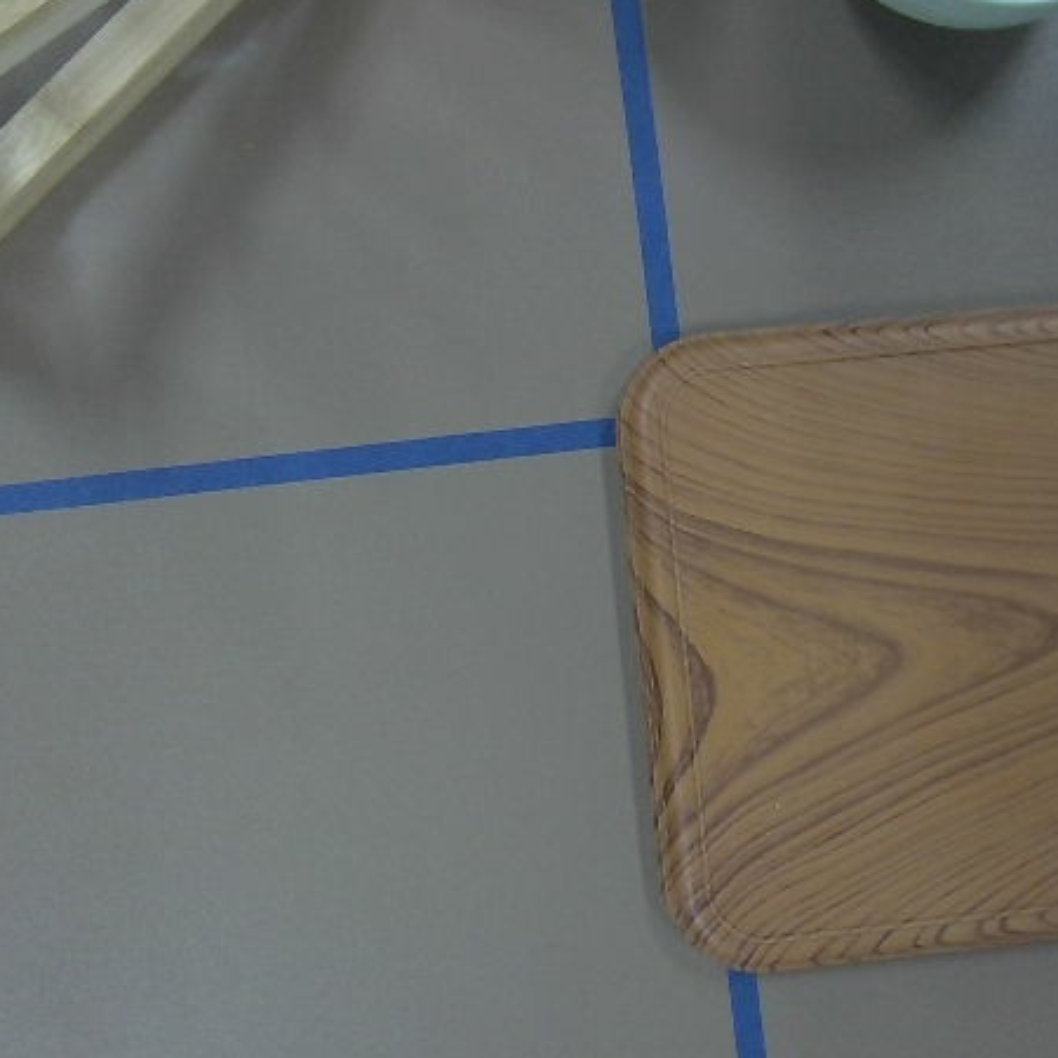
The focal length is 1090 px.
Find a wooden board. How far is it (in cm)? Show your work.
Location: (960, 565)
Endpoints: (952, 321), (1004, 942)
Size in the image = √((1004 - 952)² + (942 - 321)²) = 623 px
Real size ≈ 21.2 cm
Depth = focal length · real size / size in the image = 1090 · 21.2 / 623 = 37.1 cm
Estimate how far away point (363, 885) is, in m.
0.375
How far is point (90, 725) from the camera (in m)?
0.374
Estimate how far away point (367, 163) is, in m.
0.381
